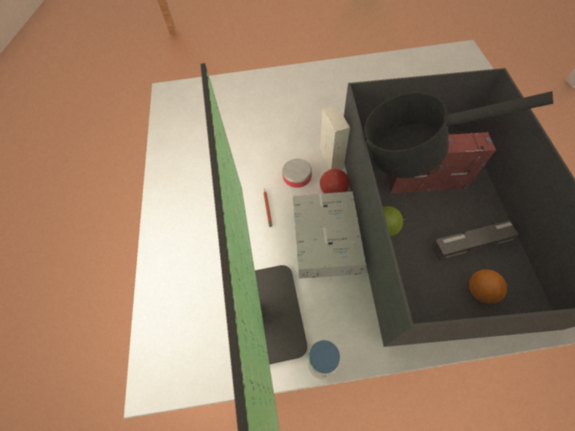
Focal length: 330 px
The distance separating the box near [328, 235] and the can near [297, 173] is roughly 22.6 centimeters.
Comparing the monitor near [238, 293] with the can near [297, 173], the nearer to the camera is the monitor.
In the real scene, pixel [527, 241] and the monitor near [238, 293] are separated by 77.4 centimeters, point to point.
